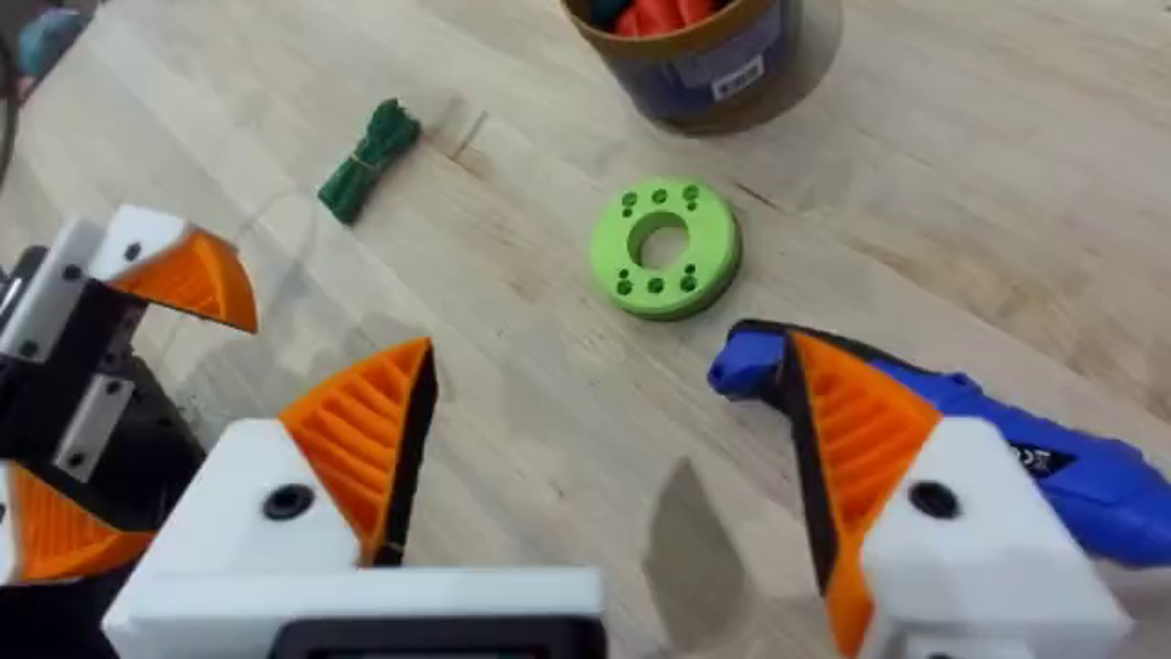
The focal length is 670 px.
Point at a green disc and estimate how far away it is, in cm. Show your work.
Pixel: (665, 293)
Endpoints: (591, 248), (740, 248)
Span in the image = 740 - 591 = 149 px
Real span: about 8.9 cm
Distance from the camera = focal length * real span / span in the image = 670 * 8.9 / 149 = 40.0 cm
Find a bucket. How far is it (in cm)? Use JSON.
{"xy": [698, 74], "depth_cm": 36.8}
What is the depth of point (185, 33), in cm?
68.9
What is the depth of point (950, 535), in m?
0.109
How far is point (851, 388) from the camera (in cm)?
15.4
